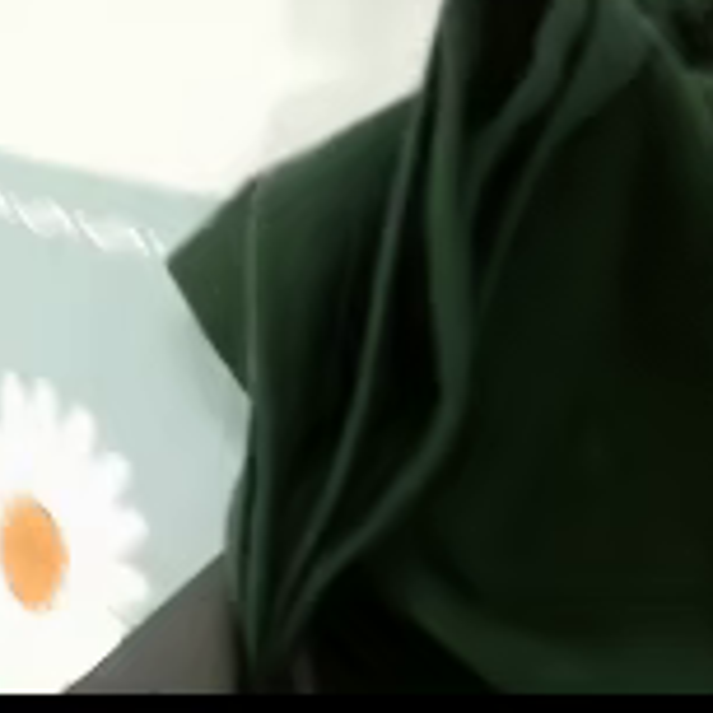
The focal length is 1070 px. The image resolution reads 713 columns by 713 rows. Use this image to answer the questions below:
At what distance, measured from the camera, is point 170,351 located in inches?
12.25

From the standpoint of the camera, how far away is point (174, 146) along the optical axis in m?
0.303

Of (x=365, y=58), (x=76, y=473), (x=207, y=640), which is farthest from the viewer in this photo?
(x=76, y=473)

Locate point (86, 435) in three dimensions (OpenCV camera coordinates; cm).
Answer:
(-8.7, 2.5, 33.7)

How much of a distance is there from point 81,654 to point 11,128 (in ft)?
0.580

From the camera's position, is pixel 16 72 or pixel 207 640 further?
pixel 16 72

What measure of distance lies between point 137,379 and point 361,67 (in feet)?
0.386

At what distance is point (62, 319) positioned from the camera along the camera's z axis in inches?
13.41

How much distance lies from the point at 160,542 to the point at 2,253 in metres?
0.118

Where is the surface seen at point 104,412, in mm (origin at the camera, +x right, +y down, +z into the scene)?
(-79, 18, 331)

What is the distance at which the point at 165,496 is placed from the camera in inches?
12.45

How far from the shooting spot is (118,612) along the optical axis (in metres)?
0.333

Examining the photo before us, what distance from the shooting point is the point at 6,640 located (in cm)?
37.1

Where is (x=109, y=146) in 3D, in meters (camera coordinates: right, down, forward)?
(-0.075, -0.064, 0.320)

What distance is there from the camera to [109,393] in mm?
329

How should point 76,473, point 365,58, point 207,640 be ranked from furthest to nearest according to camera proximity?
1. point 76,473
2. point 365,58
3. point 207,640

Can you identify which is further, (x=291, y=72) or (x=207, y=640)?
(x=291, y=72)

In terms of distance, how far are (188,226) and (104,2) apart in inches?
2.96

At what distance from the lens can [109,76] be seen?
0.317 metres

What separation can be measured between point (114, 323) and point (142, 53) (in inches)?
3.20

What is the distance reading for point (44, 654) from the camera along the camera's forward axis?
14.10 inches

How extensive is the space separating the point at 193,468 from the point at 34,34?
15.0 centimetres

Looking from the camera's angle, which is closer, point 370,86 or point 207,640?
point 207,640
